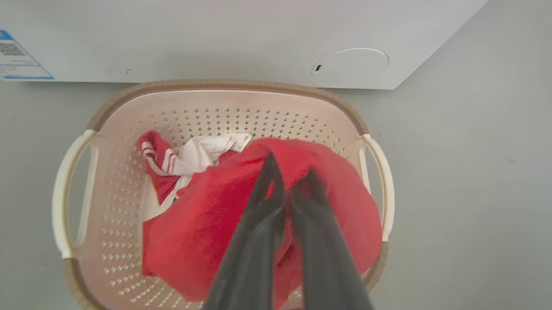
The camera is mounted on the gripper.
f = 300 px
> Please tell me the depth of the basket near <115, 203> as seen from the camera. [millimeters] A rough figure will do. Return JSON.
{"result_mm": 354}
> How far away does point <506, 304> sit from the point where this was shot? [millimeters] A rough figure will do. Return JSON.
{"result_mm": 456}
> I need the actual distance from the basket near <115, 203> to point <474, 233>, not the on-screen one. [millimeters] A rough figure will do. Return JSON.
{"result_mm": 539}
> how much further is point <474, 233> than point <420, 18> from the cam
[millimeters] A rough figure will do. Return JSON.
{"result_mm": 145}
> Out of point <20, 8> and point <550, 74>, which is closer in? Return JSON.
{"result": "point <20, 8>"}
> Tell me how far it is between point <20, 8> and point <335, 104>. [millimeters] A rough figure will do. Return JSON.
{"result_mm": 352}
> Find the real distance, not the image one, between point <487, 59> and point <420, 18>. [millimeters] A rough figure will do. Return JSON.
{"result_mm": 393}
